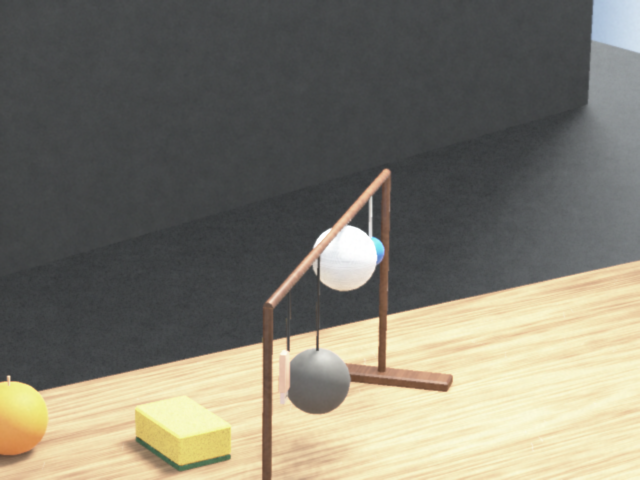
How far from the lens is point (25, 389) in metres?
2.19

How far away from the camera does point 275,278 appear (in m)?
5.35

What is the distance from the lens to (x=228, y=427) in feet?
7.18

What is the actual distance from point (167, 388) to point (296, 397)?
32.7 centimetres

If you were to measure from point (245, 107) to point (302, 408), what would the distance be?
12.535 ft

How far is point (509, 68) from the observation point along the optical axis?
679.2 cm

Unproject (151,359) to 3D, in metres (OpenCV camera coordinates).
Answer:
(-0.380, 0.269, 4.785)

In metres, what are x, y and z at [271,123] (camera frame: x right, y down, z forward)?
(-0.137, -0.328, 5.983)

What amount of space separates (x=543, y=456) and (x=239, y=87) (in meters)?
3.71

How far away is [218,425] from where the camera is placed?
218.8 centimetres

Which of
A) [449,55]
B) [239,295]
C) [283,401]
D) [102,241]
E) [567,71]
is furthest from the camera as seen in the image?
[567,71]

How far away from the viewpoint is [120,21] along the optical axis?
545.9cm

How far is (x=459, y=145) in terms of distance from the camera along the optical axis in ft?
21.76

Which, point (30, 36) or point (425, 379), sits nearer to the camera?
point (425, 379)

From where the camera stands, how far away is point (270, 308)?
1911 millimetres

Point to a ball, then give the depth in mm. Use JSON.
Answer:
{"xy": [318, 381], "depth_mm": 2090}

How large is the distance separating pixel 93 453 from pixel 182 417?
0.10 m

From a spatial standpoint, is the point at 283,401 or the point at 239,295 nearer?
the point at 283,401
